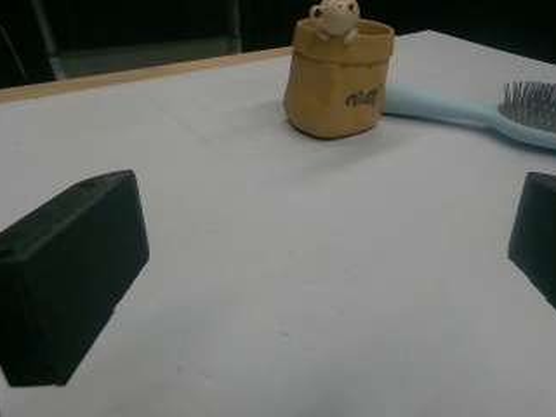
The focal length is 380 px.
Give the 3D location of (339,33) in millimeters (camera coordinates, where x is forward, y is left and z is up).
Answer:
(251, -42, 118)

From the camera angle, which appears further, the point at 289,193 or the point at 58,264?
the point at 289,193

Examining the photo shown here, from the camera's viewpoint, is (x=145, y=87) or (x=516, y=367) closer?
(x=516, y=367)

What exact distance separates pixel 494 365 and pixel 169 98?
331 millimetres

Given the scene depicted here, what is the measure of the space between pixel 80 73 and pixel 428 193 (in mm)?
1648

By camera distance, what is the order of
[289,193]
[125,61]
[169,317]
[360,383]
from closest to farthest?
[360,383], [169,317], [289,193], [125,61]

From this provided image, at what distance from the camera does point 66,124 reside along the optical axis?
308mm

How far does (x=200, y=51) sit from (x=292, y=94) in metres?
1.613

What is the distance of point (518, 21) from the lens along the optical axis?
70.0 centimetres

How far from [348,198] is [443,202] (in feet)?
0.206

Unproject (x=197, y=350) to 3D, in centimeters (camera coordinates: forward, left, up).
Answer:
(15.1, 3.1, -5.6)

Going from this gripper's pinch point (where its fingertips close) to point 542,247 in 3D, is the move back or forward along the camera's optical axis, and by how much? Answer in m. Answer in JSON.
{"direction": "back", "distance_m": 0.032}

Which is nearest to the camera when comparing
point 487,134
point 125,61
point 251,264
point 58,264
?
point 58,264

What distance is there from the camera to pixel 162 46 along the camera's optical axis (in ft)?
5.450

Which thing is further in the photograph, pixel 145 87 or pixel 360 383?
pixel 145 87

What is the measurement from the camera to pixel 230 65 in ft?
1.511

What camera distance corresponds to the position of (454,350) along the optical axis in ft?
0.494

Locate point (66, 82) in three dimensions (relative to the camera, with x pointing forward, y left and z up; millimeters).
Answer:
(389, 207, 124)

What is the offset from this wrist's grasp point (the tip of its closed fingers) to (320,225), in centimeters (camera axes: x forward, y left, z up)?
(10.8, -1.1, -1.4)

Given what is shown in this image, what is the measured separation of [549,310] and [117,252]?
18.7 cm

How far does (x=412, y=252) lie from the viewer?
0.648ft

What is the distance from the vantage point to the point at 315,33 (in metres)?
0.261

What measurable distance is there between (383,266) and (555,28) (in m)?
0.743

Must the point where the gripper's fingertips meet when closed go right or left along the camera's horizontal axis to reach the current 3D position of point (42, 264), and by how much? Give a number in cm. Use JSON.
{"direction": "left", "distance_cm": 5.0}

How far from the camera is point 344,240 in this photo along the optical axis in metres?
0.204

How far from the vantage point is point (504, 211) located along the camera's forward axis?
0.229 m

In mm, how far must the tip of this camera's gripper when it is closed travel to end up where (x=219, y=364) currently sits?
83
